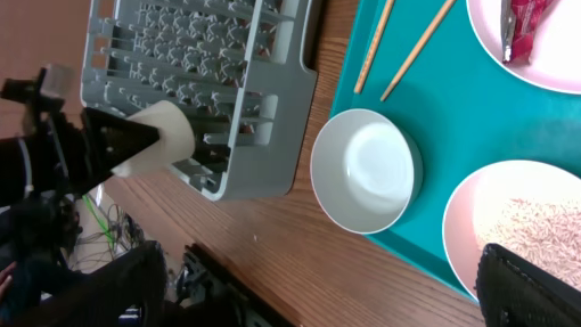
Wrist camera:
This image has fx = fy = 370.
What 3D move in camera directions (left/right, up/down, forward/back) takes the smooth teal tray seen at [481, 119] to the position of the white bowl seen at [365, 156]?
Answer: 9.6 cm to the left, 3.9 cm down, 7.2 cm forward.
width of the white bowl seen at [365, 156] less than 20 cm? (Y/N)
Answer: Y.
